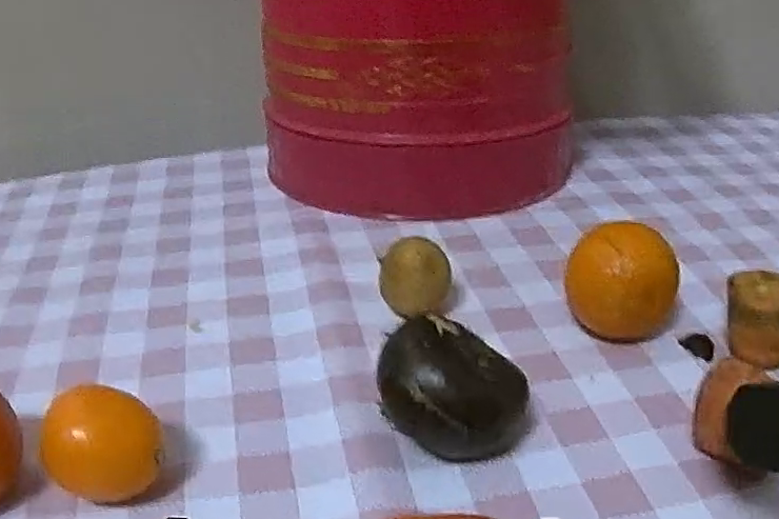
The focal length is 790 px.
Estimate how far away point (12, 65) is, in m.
0.414
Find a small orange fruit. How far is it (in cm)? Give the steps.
Position in the image: (102, 437)
Edges: (84, 498), (120, 391)
Size in pixels = sqrt((120 - 84)**2 + (498 - 391)**2) = 113 px
True size ~ 2.9 cm
Distance from the camera = focal length * true size / size in pixels = 790 * 2.9 / 113 = 20.3 cm
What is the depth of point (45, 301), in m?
0.292
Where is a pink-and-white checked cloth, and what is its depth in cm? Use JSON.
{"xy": [173, 280], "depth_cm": 30.2}
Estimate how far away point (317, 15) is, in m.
0.310
